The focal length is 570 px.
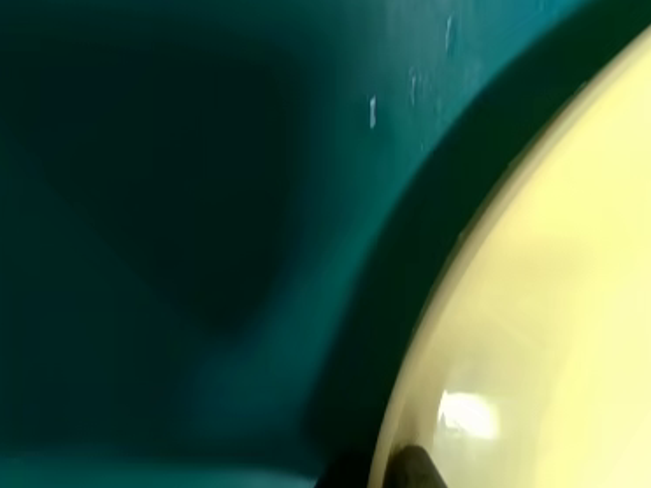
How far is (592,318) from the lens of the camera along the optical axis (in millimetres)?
92

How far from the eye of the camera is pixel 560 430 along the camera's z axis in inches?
3.77

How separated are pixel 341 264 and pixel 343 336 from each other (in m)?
0.012

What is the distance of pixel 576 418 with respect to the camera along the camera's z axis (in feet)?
0.314

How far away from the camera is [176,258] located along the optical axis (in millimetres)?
82

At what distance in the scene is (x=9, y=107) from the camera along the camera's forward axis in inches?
2.98

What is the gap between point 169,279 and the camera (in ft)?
0.273

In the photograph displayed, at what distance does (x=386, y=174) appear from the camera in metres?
0.082

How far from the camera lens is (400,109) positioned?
0.261ft

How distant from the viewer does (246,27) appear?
75 mm

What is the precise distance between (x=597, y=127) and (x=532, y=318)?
0.032 metres

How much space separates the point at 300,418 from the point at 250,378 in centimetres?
1.1

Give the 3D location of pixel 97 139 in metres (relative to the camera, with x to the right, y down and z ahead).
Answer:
(-0.029, -0.013, 0.077)

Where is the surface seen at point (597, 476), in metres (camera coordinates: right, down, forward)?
(0.050, 0.043, 0.099)

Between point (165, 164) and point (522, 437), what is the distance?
7.3cm

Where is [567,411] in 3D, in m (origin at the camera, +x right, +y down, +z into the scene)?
(0.042, 0.029, 0.095)
